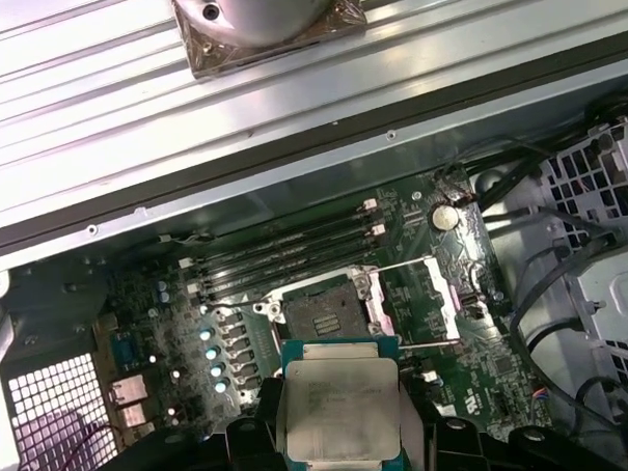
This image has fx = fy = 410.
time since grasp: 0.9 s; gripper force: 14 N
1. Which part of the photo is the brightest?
The upper left.
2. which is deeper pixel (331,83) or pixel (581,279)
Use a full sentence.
Seen from the camera, of pixel (331,83) and pixel (581,279) the further one is pixel (331,83).
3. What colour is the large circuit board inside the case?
Green.
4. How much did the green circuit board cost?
Can't tell from the photo.
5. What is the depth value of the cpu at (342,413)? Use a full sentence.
Relative to the camera, the cpu at (342,413) sits at a depth of 15.3 cm.
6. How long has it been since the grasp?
It has been 0.9 s since the grasp.
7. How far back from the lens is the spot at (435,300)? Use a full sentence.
The camera sees the spot at (435,300) at a depth of 31.9 cm.
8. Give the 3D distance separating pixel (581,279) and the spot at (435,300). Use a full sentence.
The distance separating pixel (581,279) and the spot at (435,300) is roughly 10.5 cm.
